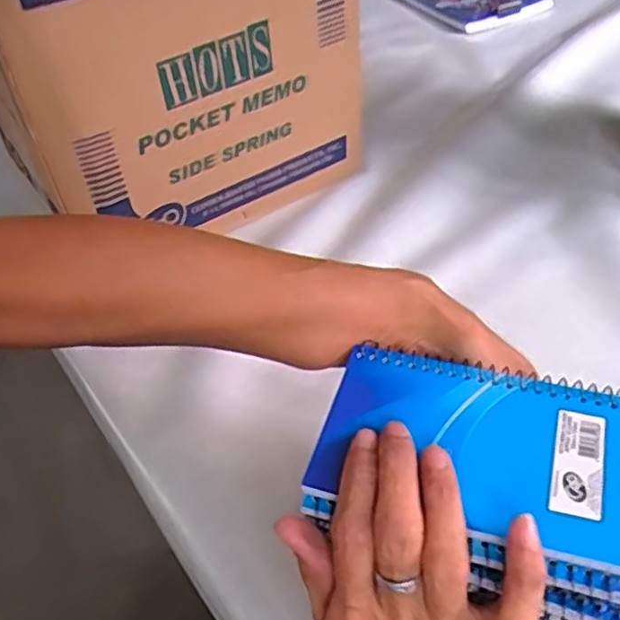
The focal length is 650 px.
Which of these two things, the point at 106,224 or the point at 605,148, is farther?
the point at 605,148

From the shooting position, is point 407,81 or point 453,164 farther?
point 407,81

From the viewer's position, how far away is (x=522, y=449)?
272mm

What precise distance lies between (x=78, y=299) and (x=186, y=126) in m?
0.314

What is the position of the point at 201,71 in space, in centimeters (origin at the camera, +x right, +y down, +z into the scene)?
(-8.6, -19.0, 52.4)

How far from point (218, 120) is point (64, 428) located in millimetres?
948

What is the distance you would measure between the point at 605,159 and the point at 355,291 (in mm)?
472

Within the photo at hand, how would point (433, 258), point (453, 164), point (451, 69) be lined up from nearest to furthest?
point (433, 258) < point (453, 164) < point (451, 69)

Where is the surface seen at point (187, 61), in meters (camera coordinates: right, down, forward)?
(-0.095, -0.193, 0.512)

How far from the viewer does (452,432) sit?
28.1 centimetres

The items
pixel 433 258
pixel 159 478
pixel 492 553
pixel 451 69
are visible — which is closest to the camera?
pixel 492 553

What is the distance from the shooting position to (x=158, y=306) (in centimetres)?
28.2

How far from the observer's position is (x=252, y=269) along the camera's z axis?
303mm

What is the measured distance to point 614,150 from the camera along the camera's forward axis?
2.255 ft

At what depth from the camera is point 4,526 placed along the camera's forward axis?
131.7cm

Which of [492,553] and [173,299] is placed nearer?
[492,553]

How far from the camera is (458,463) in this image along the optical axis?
269 millimetres

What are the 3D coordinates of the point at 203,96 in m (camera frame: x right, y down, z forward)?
(-0.088, -0.175, 0.540)

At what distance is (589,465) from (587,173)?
1.541 feet

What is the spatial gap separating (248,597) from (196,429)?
0.428 feet

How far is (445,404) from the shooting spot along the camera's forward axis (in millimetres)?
293

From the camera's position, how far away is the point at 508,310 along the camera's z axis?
1.779 ft

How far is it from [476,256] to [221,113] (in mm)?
259
